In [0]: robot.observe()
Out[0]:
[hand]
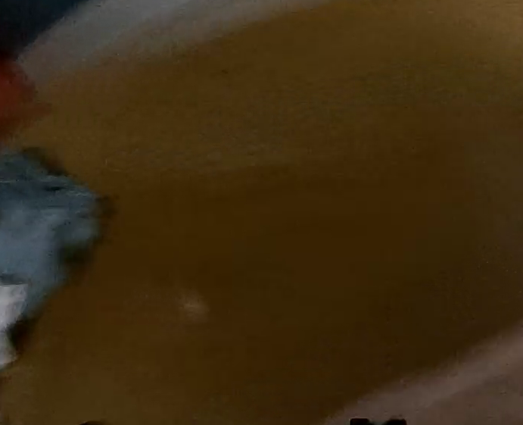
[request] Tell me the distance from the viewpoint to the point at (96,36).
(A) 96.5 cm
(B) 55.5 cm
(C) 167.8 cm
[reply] B
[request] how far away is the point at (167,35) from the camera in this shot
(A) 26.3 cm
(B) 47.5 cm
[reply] B
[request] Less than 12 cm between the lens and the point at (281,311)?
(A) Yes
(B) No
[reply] B
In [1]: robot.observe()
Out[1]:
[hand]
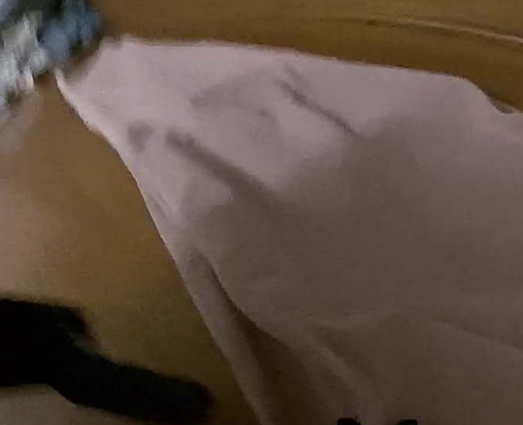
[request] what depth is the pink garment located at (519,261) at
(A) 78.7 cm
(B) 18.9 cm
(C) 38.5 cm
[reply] B
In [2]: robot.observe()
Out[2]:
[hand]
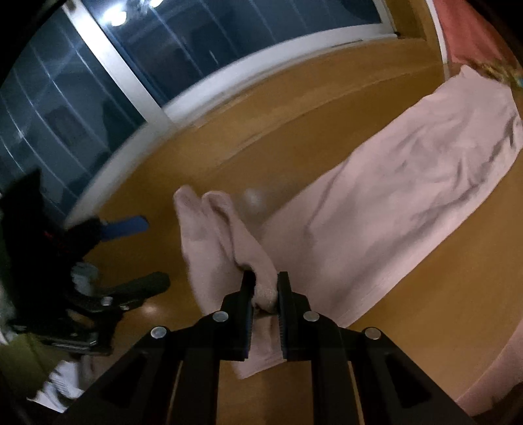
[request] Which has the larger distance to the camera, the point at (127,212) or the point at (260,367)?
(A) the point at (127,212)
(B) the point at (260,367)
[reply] A
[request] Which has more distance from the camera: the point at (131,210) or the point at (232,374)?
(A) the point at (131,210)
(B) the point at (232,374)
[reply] A
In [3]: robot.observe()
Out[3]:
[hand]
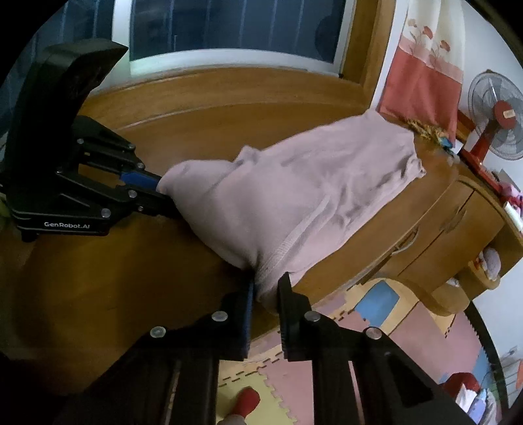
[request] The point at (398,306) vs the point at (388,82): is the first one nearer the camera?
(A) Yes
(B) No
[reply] B
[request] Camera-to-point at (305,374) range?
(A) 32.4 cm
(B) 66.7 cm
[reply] B
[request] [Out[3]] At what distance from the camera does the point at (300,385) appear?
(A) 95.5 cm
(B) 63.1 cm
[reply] B
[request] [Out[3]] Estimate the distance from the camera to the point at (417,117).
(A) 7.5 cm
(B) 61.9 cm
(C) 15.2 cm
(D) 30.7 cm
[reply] B
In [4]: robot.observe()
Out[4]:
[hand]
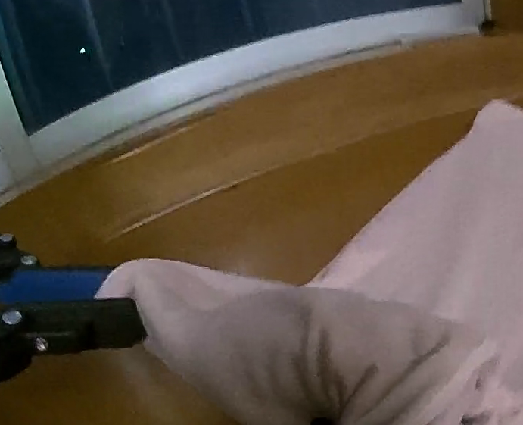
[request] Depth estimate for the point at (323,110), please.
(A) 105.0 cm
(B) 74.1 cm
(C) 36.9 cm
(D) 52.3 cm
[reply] D
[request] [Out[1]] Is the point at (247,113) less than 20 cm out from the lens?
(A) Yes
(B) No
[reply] B
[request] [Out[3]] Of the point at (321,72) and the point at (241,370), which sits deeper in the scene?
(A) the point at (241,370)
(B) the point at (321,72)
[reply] A
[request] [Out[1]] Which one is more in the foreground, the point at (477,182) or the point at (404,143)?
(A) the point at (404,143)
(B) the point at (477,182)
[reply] B
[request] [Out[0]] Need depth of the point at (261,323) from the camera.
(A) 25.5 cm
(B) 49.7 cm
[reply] A
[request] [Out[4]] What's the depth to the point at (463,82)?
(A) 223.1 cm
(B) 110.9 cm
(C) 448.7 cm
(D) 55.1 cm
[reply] D
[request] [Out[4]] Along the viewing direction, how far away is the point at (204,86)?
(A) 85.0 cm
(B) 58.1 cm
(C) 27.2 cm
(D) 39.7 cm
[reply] B
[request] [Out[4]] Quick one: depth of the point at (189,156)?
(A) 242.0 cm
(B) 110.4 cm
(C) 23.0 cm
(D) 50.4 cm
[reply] D
